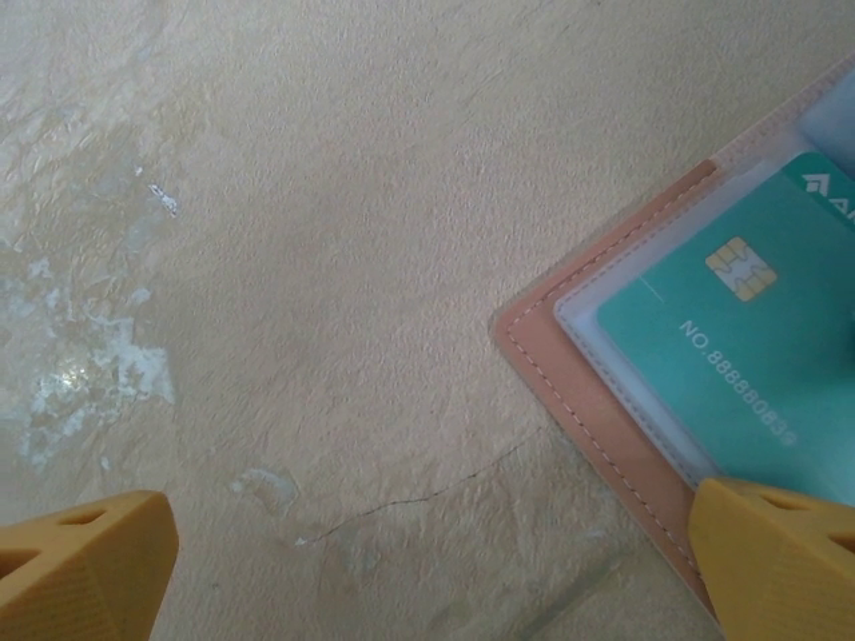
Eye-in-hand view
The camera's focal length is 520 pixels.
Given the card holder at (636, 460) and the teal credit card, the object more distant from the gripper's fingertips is the teal credit card.
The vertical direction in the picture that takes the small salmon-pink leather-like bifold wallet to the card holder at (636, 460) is down.
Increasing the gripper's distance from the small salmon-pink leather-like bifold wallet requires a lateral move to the left.
